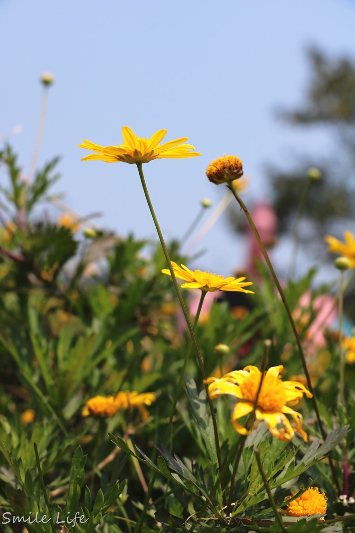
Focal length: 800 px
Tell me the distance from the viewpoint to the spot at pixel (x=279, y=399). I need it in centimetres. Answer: 34.3 centimeters
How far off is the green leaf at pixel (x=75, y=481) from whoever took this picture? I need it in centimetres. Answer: 37.5 centimeters
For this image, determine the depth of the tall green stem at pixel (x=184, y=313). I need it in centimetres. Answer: 36.5 centimeters
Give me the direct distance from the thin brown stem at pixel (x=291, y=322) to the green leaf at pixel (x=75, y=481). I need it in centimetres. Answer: 12.7 centimeters
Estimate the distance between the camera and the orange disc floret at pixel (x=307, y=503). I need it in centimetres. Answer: 36.7 centimeters
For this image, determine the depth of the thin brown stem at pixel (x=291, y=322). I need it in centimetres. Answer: 38.6 centimeters
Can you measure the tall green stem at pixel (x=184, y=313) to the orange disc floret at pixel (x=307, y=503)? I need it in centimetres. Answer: 10.4 centimeters
